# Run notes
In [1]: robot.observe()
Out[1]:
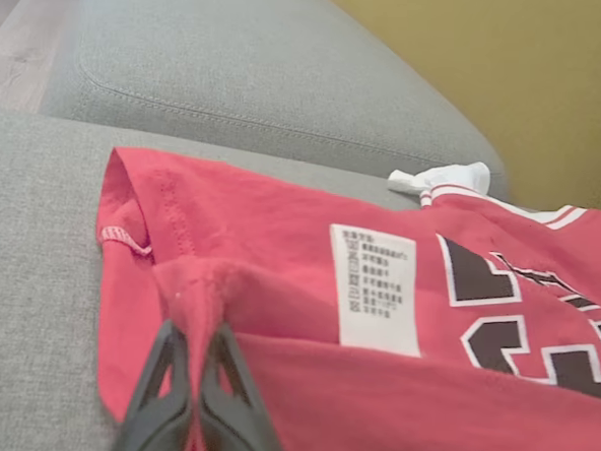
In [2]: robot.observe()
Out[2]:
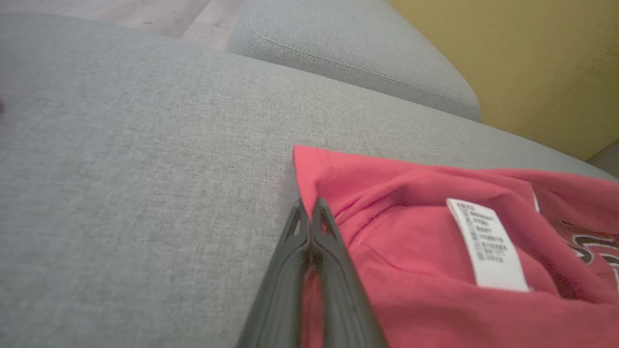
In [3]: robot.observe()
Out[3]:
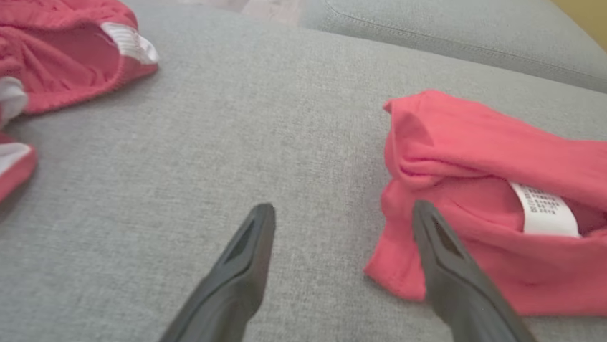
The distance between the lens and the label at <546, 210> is 13.1 cm.
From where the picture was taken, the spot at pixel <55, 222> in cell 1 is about 20.7 cm away.
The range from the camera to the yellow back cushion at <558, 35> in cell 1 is 72.7 cm.
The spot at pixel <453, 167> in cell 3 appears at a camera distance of 13.9 cm.
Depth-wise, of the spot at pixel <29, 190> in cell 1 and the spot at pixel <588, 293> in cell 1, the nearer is the spot at pixel <29, 190> in cell 1.
